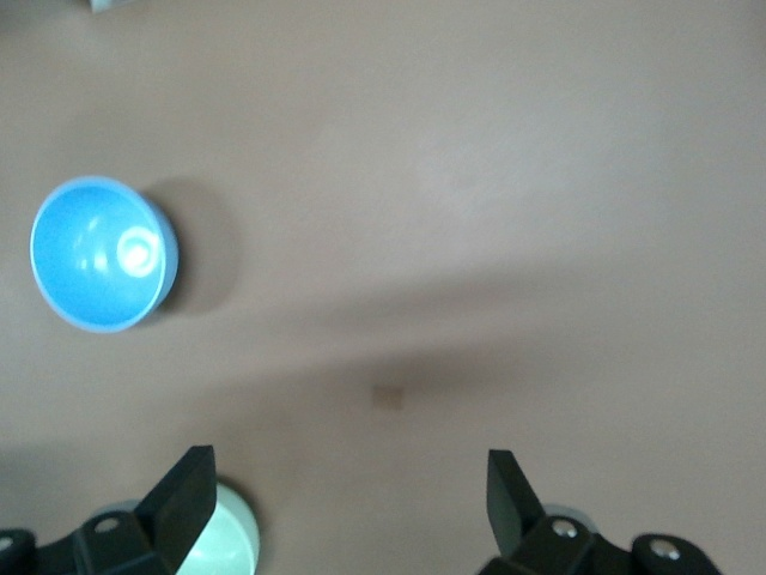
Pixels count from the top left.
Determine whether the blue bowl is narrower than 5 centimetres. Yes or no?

no

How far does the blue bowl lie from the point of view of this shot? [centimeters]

roughly 43.8 centimetres

